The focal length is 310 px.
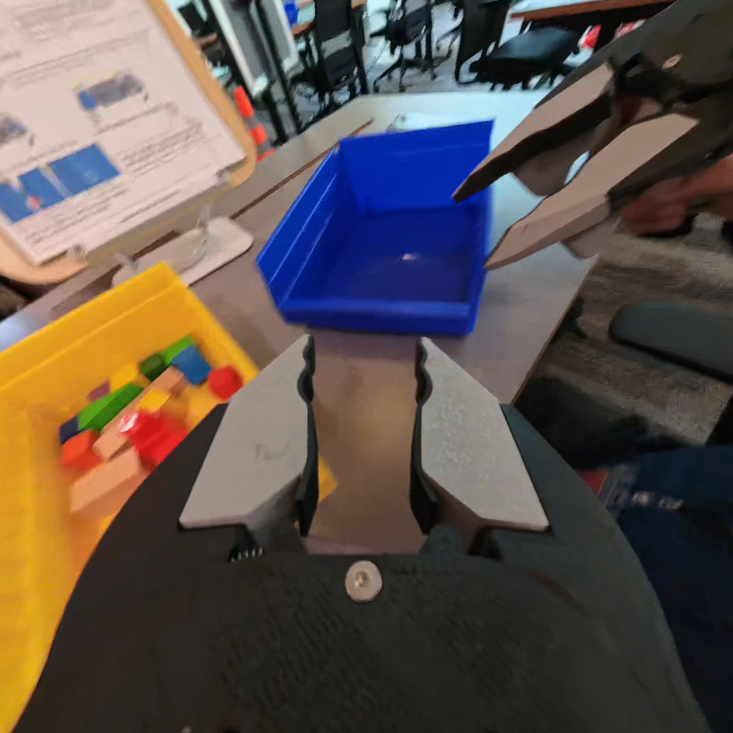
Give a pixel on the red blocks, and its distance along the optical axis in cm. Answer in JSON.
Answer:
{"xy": [154, 434], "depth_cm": 27.3}

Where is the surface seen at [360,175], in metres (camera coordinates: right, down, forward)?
(-0.009, -0.284, 0.456)

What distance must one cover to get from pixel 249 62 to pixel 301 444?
109.3 centimetres

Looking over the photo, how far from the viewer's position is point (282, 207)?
579mm

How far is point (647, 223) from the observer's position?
20.8 cm

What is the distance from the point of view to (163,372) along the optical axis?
1.132 ft

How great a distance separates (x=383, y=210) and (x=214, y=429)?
49.0 cm

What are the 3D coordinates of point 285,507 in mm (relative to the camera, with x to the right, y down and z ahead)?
(-18, 31, 69)

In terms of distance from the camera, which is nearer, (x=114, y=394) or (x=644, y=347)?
(x=114, y=394)

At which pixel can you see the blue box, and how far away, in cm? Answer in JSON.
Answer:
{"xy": [380, 317], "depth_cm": 30.6}

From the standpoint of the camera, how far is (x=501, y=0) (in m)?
1.536

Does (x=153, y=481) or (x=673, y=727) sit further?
(x=153, y=481)

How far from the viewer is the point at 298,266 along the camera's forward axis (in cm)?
35.9

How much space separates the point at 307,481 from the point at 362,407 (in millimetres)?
227

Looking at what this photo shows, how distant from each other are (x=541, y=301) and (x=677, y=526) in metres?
0.217

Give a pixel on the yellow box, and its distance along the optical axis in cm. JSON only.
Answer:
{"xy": [59, 357], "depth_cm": 29.9}

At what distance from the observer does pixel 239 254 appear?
509 mm

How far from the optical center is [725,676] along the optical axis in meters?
0.151

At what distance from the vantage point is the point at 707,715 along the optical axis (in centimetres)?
15.2
